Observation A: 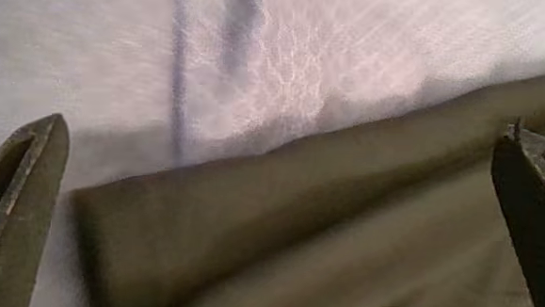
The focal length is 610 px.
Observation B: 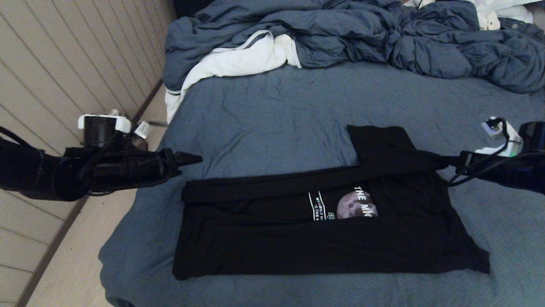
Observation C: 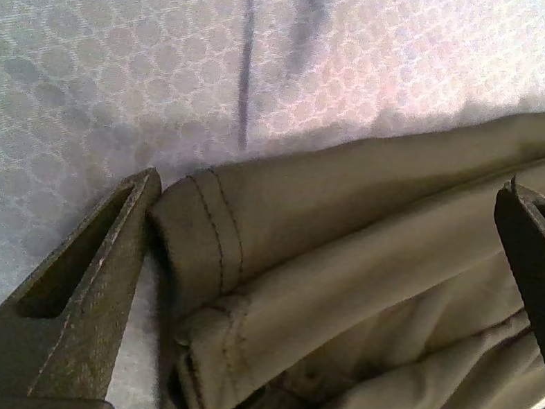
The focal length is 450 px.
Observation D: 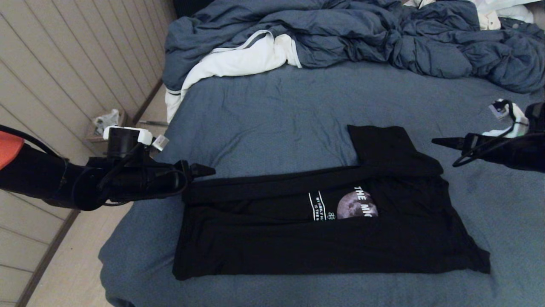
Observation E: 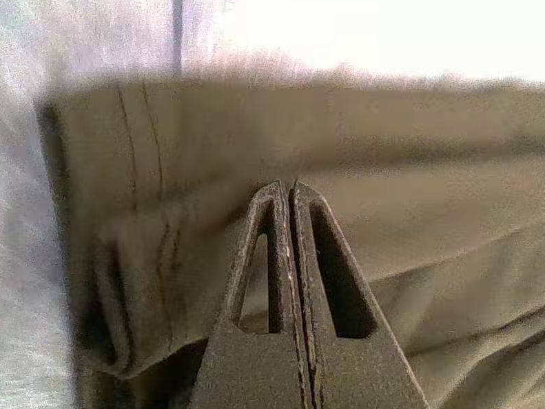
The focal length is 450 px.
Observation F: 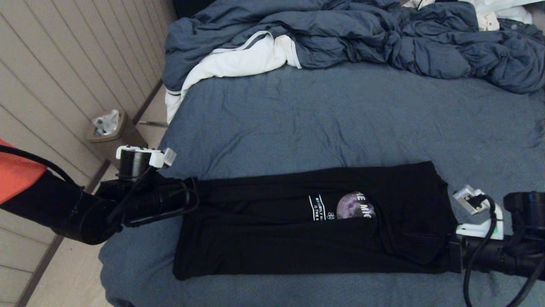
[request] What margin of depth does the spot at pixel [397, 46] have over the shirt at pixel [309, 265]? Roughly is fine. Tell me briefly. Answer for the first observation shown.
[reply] Roughly 3 centimetres.
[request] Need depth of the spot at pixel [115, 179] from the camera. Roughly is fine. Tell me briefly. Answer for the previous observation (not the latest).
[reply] 11 centimetres.
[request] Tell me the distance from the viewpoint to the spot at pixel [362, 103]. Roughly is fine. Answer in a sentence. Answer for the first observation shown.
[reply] The camera is 24 centimetres from the spot at pixel [362, 103].
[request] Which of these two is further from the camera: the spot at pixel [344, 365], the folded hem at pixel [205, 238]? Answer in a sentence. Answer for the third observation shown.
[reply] The spot at pixel [344, 365] is the farther one.
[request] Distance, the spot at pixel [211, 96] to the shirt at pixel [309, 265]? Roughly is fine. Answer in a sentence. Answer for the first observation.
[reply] The distance is about 7 centimetres.
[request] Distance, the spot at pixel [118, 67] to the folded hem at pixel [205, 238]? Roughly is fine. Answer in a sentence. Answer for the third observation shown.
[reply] The distance is about 5 centimetres.
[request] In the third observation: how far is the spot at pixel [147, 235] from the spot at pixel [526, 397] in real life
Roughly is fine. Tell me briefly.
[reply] Looks like 33 centimetres.
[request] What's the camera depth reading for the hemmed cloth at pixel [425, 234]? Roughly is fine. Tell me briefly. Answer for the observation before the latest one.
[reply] 18 centimetres or so.
